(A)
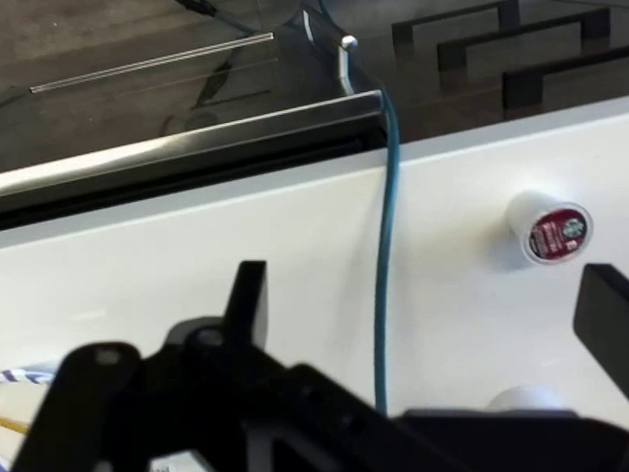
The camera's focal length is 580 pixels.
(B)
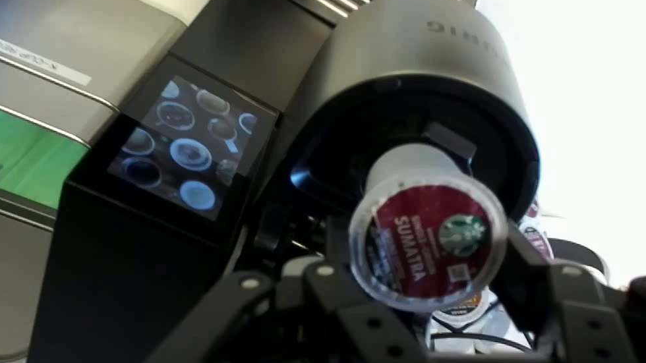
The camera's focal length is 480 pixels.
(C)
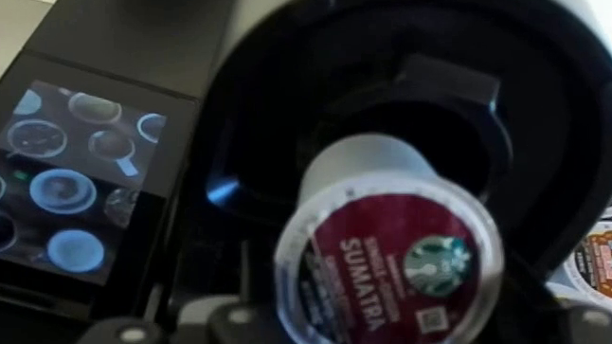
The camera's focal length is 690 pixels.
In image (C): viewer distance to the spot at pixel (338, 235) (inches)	5.6
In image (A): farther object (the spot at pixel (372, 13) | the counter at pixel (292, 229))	spot at pixel (372, 13)
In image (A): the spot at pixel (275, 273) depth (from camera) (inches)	17.7
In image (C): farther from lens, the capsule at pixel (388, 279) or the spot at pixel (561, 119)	spot at pixel (561, 119)
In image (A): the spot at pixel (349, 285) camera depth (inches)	18.1
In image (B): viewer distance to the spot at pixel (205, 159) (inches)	10.5
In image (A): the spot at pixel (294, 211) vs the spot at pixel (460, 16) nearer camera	spot at pixel (294, 211)
